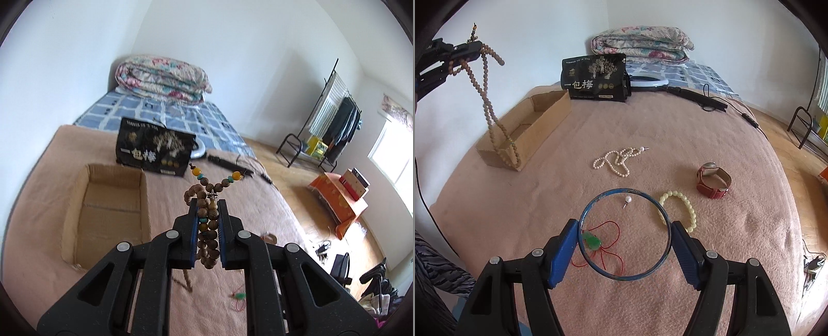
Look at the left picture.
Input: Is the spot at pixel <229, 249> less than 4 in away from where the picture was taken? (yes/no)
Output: Yes
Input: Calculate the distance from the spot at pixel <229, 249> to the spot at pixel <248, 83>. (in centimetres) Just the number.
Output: 190.7
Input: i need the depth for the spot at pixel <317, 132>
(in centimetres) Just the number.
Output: 182.4
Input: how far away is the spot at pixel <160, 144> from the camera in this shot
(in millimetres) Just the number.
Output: 457
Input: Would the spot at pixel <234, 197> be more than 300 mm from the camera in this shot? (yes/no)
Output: Yes
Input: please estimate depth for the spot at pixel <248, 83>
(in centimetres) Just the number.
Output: 164.9
